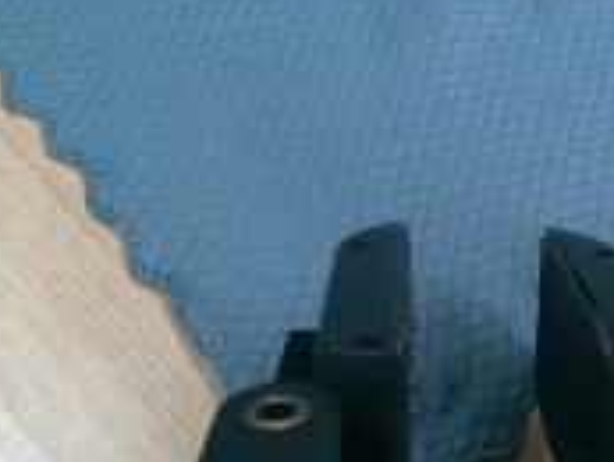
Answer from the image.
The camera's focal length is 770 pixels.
How far into the scene is the point at x=530, y=97, counting from the camera, in cm? Format: JSON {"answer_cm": 13.3}
camera to the point at x=5, y=26 distance pls
In cm, please. Format: JSON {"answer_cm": 15.0}
What distance separates the point at x=83, y=40 from the camera, in cm? Format: JSON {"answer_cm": 14.7}
I'd like to know how much farther the point at x=303, y=83 is than the point at x=534, y=392 from where the camera is. In cm, please. Format: JSON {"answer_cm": 4.6}
